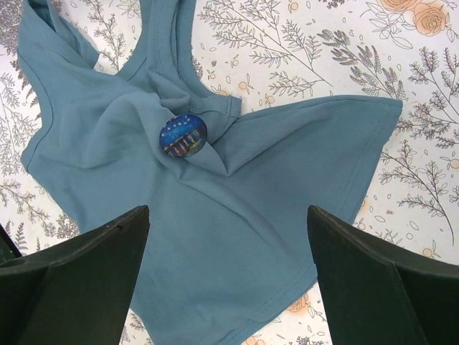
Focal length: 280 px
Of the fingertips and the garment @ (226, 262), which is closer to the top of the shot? The fingertips.
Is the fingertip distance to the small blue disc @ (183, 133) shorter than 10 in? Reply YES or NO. YES.
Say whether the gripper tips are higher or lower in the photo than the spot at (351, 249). Higher.
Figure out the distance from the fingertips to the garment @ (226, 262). 172 mm.
